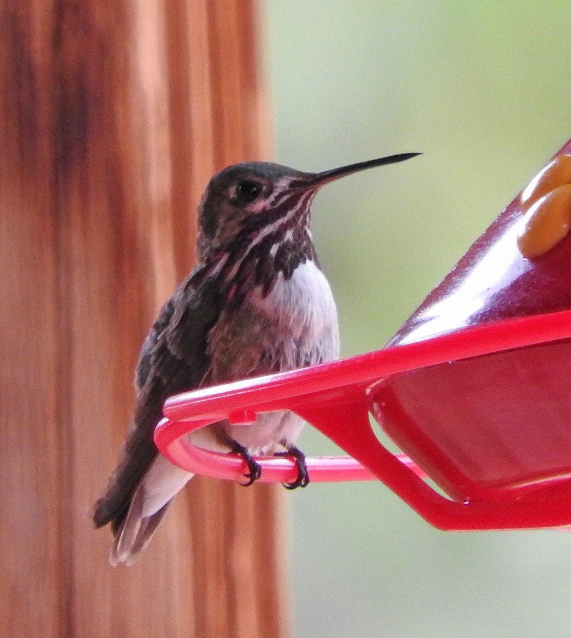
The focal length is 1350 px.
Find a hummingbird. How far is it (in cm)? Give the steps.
Location: (230, 335)
Endpoints: (125, 561), (303, 172)
Size in the image = sqrt((303 - 125)^2 + (561 - 172)^2) = 428 px
Physical size: about 5.8 cm
Distance from the camera = focal length * physical size / size in the image = 1350 * 5.8 / 428 = 18.3 cm
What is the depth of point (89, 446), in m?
0.191
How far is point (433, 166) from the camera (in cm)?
24.0
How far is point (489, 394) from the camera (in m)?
0.120
